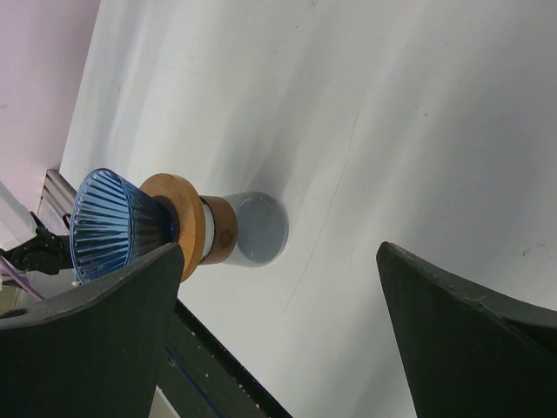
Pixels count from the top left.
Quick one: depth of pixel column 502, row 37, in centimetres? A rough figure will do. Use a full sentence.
Pixel column 502, row 37 is at a depth of 27 cm.
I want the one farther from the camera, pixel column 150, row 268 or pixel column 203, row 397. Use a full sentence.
Measured from the camera, the farther of pixel column 150, row 268 and pixel column 203, row 397 is pixel column 203, row 397.
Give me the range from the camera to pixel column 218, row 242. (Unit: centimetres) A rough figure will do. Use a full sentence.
The camera sees pixel column 218, row 242 at a depth of 31 cm.
